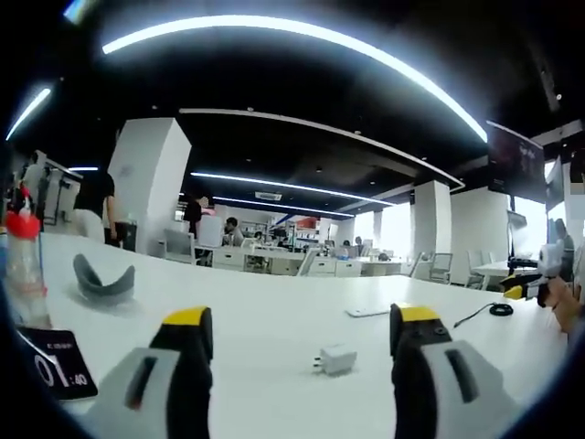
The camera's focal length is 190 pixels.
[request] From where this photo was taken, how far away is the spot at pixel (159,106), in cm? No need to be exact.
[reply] 205
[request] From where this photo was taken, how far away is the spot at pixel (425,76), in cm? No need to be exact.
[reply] 125
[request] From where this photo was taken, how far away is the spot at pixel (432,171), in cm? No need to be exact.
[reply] 364
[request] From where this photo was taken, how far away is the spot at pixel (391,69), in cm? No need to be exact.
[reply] 149
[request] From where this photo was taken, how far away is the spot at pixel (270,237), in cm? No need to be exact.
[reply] 522
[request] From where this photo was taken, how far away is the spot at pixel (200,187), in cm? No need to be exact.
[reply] 503
